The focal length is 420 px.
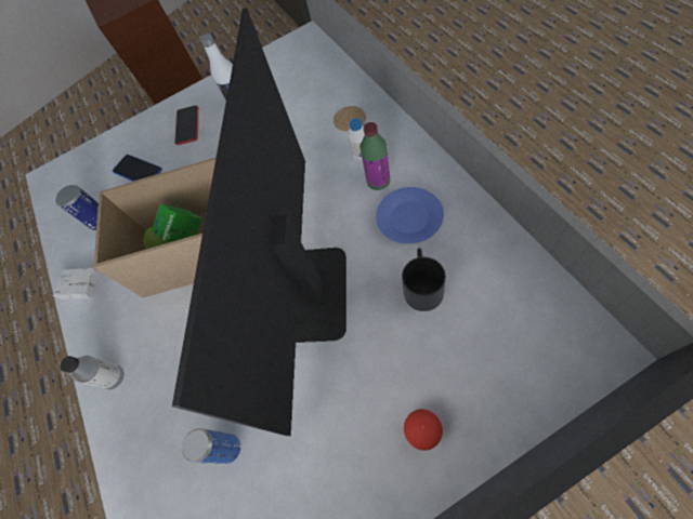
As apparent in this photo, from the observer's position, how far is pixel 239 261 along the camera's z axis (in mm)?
552

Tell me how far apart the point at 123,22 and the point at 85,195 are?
4.461 feet

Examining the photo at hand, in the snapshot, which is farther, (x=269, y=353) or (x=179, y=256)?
(x=179, y=256)

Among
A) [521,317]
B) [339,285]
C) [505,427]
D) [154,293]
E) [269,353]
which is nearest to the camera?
[269,353]

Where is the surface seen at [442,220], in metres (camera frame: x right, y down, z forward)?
(0.216, -0.089, 0.943)

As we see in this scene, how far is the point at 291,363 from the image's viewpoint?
748mm

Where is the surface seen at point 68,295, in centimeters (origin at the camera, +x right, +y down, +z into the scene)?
(-67.3, 8.8, 101.3)

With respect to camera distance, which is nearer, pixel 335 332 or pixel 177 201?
pixel 335 332

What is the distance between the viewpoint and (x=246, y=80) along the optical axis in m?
0.630

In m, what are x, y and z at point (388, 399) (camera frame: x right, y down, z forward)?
(0.080, 0.270, 0.804)

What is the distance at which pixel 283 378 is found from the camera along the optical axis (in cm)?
69.3

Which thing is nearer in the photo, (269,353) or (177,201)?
(269,353)

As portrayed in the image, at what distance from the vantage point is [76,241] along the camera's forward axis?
1.115 m

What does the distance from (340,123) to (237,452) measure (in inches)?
33.04

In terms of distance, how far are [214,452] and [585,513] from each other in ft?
4.435

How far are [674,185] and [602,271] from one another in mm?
1559

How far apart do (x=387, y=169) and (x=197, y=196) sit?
0.464 m

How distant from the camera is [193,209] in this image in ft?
3.470

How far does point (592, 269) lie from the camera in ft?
2.563

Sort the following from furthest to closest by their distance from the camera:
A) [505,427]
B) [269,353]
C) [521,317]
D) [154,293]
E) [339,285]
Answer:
[154,293] > [339,285] > [521,317] > [505,427] > [269,353]

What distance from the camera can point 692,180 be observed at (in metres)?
1.885

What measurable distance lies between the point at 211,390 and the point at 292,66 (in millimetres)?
1119

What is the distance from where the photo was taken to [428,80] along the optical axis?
243.5 centimetres
